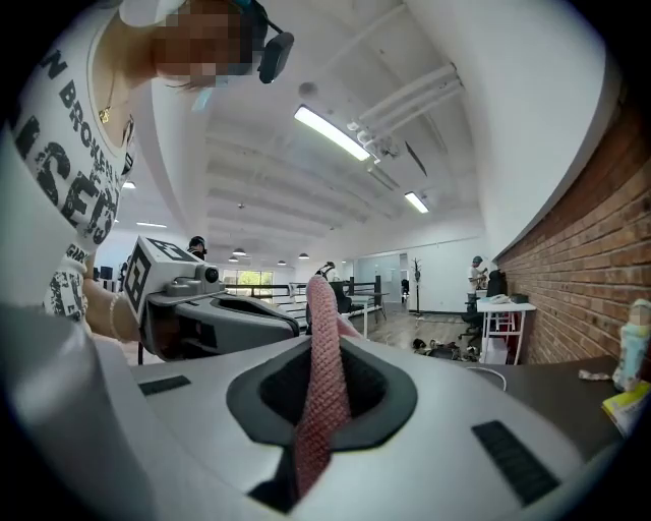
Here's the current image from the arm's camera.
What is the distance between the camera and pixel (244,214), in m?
4.741
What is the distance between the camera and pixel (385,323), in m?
3.891
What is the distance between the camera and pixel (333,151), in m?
2.586
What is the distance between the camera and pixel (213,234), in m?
5.407
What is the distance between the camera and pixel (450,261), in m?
4.019
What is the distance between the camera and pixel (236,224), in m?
5.349
